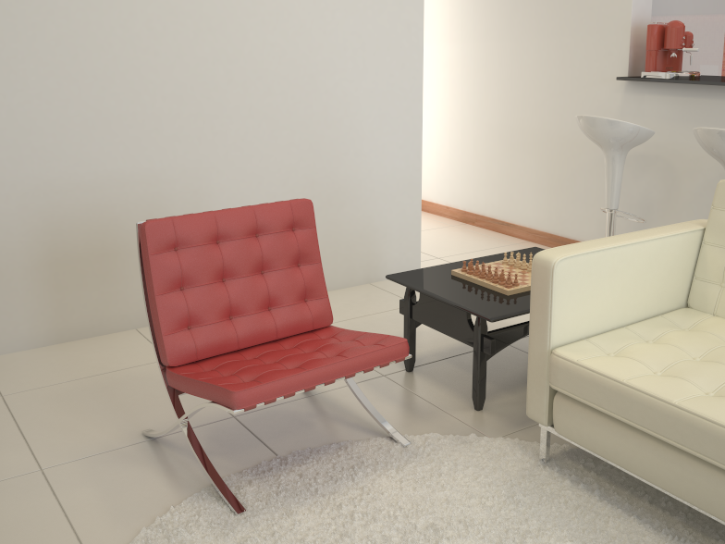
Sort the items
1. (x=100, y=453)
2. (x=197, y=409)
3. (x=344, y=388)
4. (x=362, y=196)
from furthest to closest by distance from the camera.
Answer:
(x=362, y=196)
(x=344, y=388)
(x=100, y=453)
(x=197, y=409)

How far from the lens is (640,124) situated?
4.91 m

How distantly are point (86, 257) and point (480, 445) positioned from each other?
2108 mm

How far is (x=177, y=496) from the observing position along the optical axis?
2.69 metres

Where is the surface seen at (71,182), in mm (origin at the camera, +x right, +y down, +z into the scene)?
(-1349, -416, 3826)

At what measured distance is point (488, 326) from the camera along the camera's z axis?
4184 millimetres

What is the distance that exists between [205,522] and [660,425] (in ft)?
4.46

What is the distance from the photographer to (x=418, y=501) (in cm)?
264

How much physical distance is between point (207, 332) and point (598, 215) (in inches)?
128

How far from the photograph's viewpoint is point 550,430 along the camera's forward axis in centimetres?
279

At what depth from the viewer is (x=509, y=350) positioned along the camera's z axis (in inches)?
152

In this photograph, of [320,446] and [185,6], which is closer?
[320,446]

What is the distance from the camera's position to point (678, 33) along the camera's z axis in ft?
15.0

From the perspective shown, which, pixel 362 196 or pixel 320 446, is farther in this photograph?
pixel 362 196

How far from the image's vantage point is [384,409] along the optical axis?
3277 millimetres

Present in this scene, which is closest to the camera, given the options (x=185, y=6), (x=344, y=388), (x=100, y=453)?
(x=100, y=453)

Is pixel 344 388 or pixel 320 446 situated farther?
pixel 344 388

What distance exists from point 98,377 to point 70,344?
46 centimetres

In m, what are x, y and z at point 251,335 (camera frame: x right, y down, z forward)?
(-0.40, 0.23, 3.00)

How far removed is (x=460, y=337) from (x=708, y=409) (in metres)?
1.18

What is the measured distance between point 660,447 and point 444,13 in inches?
184

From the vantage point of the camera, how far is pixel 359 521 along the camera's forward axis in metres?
2.53

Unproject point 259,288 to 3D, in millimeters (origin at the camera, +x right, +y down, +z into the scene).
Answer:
(-378, 57, 3042)
